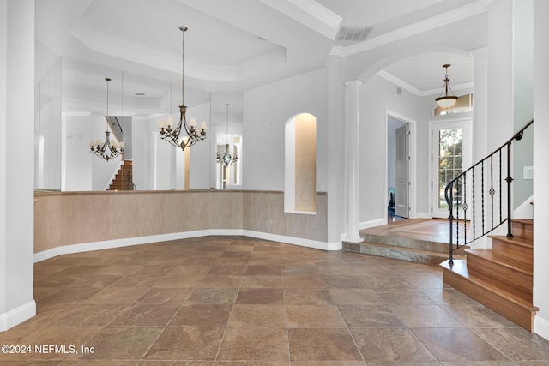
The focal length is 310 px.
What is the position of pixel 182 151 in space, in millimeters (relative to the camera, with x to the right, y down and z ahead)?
(-2015, -693, 6750)

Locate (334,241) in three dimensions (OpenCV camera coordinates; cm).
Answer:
(108, 105, 554)

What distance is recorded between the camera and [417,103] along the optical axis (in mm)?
8250

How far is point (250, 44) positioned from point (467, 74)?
5.02 metres

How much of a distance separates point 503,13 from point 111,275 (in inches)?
229

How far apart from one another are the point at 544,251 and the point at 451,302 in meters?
1.03

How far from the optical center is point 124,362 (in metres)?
2.06

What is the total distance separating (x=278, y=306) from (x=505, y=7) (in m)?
4.27

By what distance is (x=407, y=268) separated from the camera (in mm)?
4340

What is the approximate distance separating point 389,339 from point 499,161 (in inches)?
102

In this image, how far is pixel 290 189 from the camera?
20.7 feet

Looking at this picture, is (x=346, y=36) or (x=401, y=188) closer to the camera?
(x=346, y=36)

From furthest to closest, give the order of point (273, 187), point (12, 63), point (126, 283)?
point (273, 187), point (126, 283), point (12, 63)

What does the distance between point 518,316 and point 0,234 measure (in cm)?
434

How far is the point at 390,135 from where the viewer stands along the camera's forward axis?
1148cm

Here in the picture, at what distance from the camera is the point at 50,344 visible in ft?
7.54

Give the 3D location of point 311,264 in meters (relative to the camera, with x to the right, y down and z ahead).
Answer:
(0.55, 1.21, 4.59)

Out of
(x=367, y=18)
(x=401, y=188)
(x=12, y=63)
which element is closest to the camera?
(x=12, y=63)

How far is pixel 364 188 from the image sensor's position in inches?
257

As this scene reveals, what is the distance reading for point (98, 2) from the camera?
13.4ft

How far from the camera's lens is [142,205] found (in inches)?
244

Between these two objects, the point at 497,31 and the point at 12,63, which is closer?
the point at 12,63

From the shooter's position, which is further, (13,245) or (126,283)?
(126,283)
